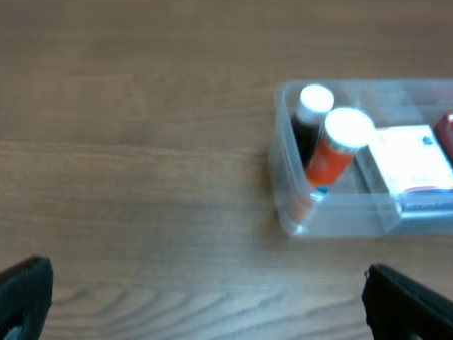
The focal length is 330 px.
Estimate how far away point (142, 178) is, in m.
0.356
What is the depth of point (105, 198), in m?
0.340
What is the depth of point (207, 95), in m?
0.434
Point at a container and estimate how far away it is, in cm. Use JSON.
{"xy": [410, 102], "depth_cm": 33.7}
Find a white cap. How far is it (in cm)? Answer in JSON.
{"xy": [316, 97], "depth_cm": 27.9}
